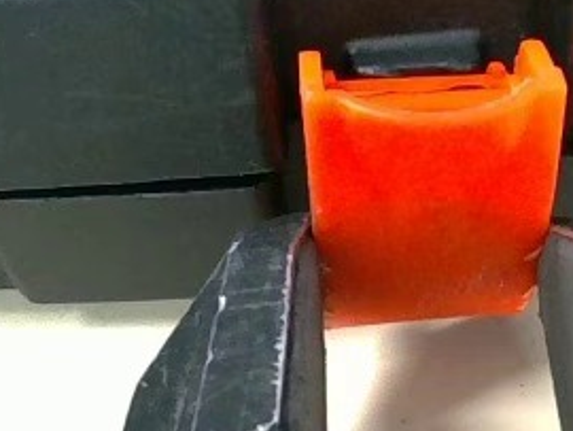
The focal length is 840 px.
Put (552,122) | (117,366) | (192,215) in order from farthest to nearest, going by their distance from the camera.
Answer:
(117,366)
(192,215)
(552,122)

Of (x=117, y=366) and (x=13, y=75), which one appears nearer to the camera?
(x=13, y=75)

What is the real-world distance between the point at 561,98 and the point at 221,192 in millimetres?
43

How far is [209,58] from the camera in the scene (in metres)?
0.095

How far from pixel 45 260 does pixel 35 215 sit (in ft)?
0.036

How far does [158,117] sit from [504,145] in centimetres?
4.0

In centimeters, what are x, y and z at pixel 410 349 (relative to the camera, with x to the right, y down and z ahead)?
(2.0, 2.1, 13.2)

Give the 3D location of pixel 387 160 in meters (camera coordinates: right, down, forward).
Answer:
(0.011, -0.006, 0.093)

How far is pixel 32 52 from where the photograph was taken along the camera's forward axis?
9.7cm

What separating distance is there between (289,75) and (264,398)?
4.9 cm

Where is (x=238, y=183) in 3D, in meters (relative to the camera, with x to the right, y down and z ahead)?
(-0.006, -0.004, 0.108)

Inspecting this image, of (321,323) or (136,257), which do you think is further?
(136,257)

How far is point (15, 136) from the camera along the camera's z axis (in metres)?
0.105

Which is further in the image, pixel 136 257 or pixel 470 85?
pixel 136 257

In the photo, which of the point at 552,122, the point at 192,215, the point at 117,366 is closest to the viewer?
the point at 552,122

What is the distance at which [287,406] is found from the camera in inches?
2.57

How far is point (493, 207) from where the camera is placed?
0.316 feet

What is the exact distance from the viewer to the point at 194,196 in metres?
0.109

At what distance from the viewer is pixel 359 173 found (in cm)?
9.5

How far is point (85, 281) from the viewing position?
0.419ft

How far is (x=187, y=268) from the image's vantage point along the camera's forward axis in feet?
0.403
